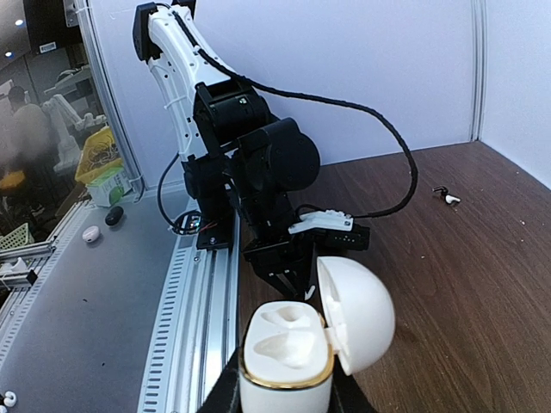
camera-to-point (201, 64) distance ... 32.2 cm
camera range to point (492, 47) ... 57.3 cm
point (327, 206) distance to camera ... 56.8 cm
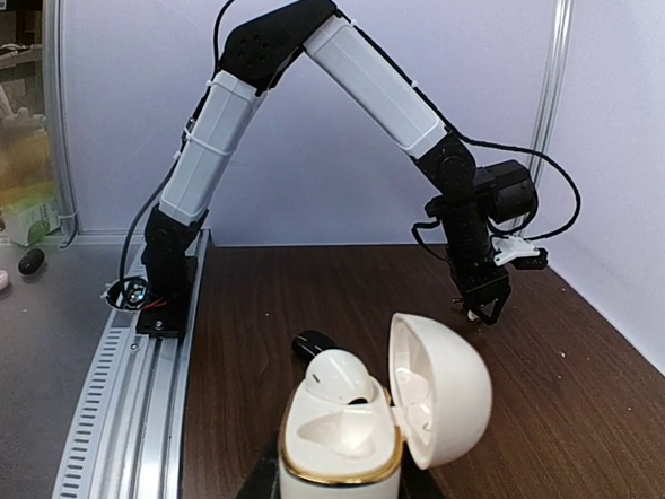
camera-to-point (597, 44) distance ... 57.0 cm
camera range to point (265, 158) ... 68.5 cm
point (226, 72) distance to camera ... 36.6 cm
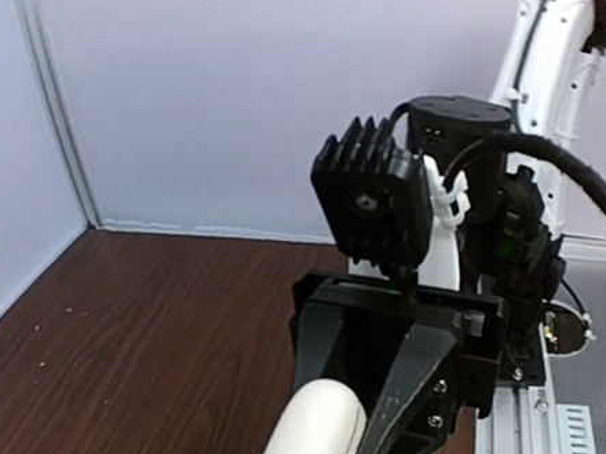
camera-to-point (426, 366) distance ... 16.0 cm
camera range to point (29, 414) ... 46.4 cm
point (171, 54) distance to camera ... 68.3 cm
